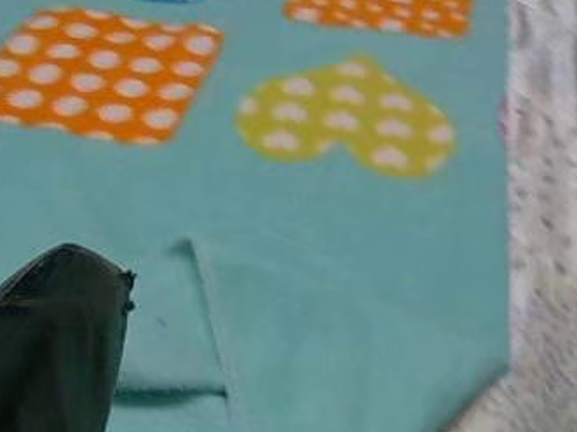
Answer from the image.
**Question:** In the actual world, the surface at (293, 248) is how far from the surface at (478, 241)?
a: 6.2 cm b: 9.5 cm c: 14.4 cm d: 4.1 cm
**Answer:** b

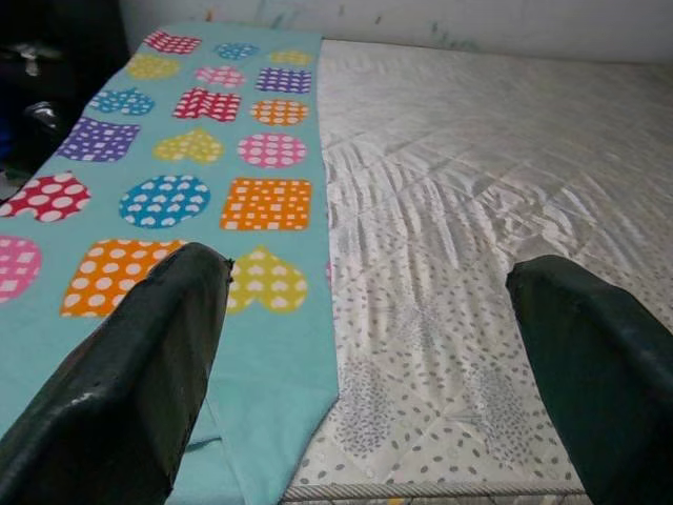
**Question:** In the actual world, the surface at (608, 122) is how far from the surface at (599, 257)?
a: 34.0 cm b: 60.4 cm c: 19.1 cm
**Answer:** b

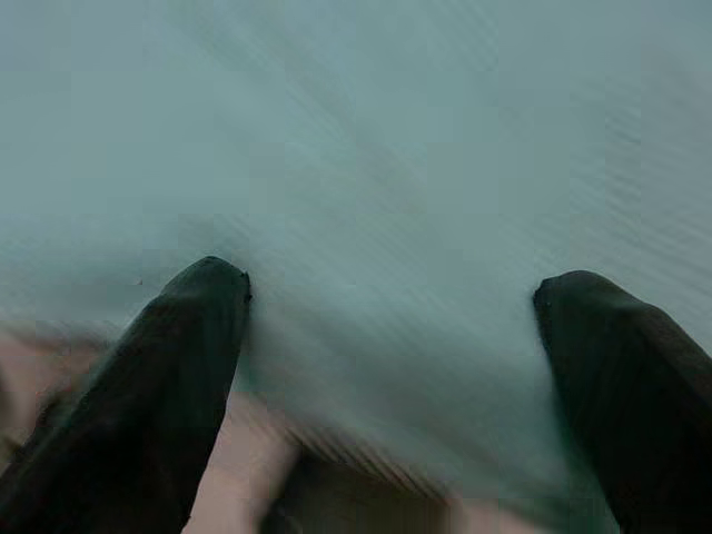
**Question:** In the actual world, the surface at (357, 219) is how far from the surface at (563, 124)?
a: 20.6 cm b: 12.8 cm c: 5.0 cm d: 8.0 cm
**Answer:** c

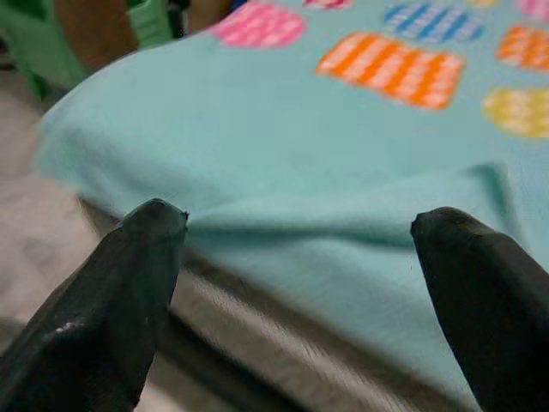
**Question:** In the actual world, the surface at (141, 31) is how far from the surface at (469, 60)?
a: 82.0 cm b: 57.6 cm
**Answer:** a

